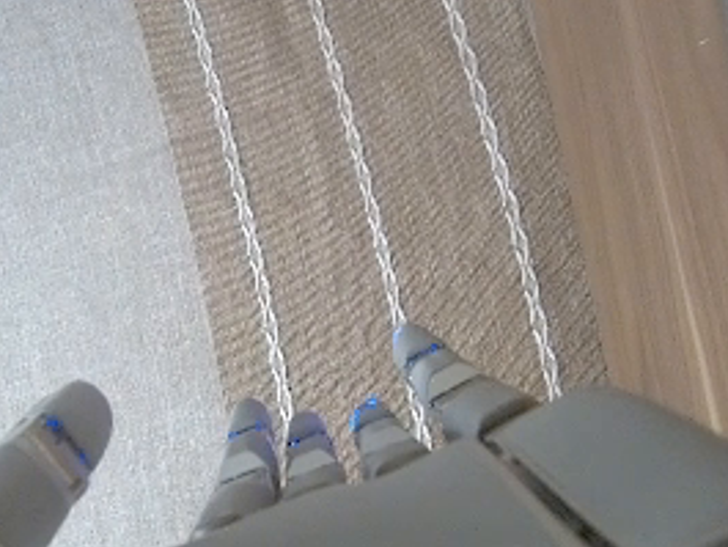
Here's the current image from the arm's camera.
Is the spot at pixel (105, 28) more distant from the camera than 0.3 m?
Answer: yes
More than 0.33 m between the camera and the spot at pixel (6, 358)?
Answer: yes
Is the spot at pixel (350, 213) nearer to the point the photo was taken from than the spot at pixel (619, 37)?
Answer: no
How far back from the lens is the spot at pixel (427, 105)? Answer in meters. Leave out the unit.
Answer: 0.532
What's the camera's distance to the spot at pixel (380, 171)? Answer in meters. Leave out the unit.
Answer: 0.525
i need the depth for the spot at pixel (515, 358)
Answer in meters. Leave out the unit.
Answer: 0.496
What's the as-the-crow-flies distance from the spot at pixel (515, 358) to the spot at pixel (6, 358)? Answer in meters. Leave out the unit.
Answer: 0.443
